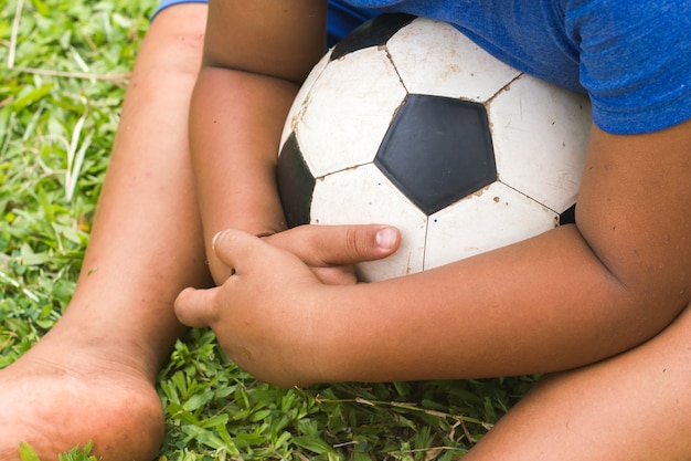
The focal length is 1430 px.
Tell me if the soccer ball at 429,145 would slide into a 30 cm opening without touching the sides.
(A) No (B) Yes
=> B
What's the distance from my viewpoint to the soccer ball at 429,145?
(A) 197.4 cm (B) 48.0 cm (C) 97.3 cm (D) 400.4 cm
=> C
